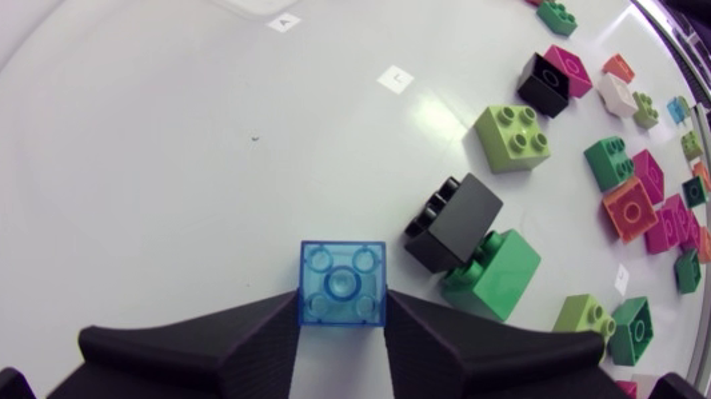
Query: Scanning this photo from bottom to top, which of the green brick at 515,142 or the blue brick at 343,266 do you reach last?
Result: the green brick
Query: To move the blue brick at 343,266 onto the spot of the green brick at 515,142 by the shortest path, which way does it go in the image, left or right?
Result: right
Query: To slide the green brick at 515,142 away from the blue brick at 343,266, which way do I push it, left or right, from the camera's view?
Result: right
